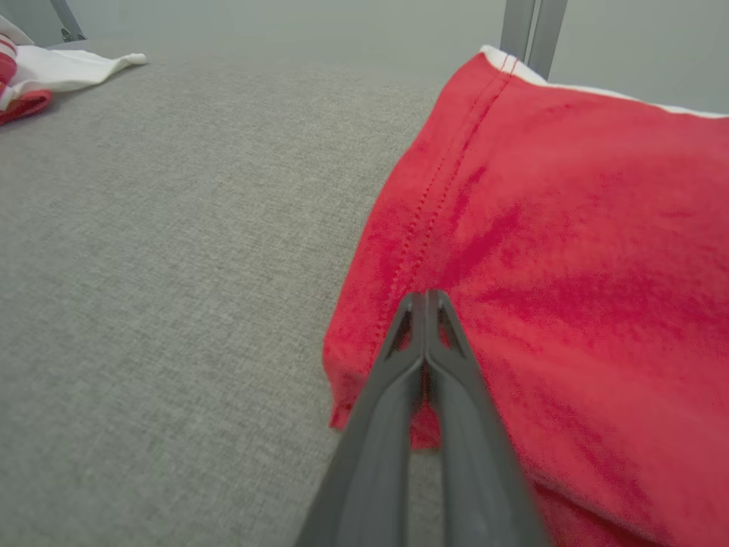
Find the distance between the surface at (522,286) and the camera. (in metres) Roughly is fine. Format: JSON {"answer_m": 0.11}
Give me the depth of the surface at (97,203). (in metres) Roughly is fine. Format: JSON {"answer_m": 0.20}
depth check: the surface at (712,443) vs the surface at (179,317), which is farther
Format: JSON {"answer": "surface at (179,317)"}
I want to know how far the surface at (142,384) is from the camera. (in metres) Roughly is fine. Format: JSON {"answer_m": 0.13}
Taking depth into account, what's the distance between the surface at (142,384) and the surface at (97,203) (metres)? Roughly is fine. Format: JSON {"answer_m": 0.11}
